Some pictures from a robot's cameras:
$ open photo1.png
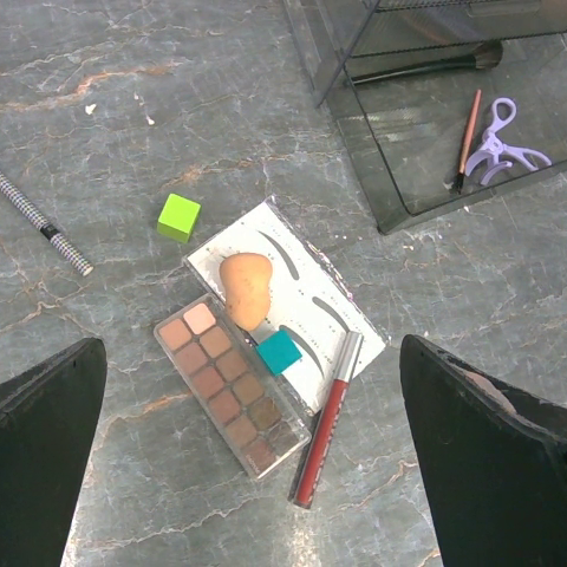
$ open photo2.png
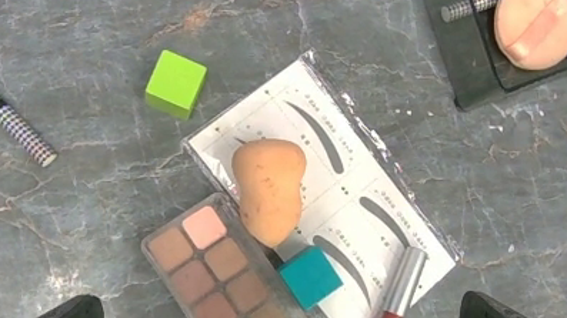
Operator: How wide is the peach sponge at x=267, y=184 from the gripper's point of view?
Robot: About 3.3 cm.
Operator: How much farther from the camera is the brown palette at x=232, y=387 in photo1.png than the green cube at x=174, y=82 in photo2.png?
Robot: 5.2 cm.
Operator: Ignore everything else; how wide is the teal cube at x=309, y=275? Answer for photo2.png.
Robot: About 2.5 cm.
